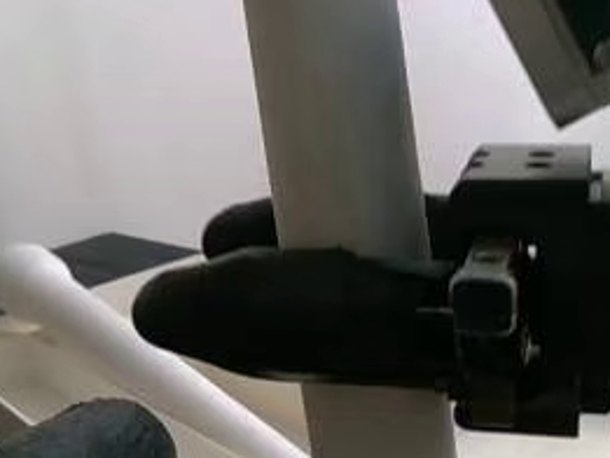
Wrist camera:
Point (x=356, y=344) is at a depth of 17.8 centimeters.
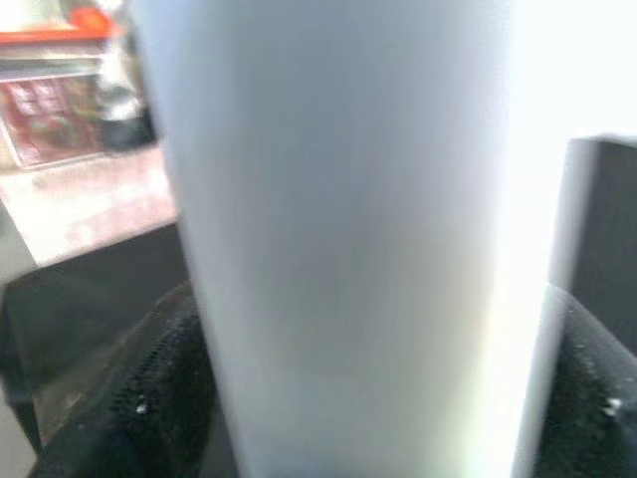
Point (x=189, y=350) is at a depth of 6.7 centimeters.
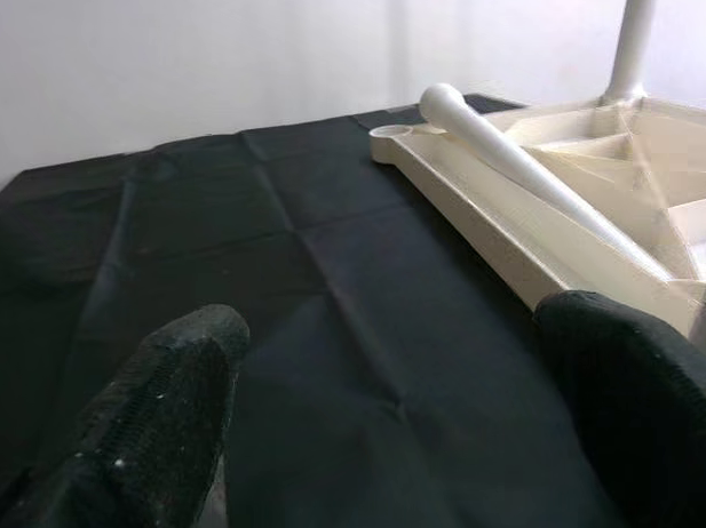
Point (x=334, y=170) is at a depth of 53.2 centimeters.
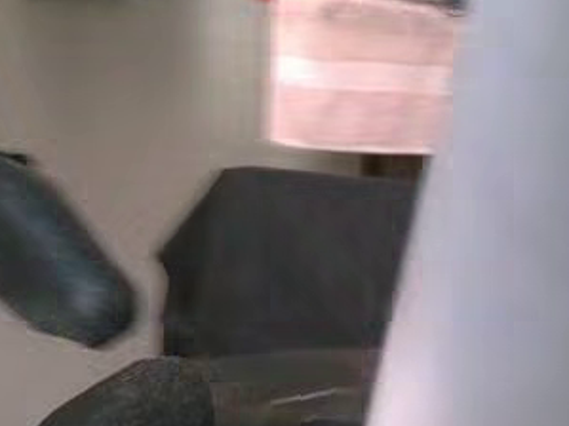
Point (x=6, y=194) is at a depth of 16.8 centimeters.
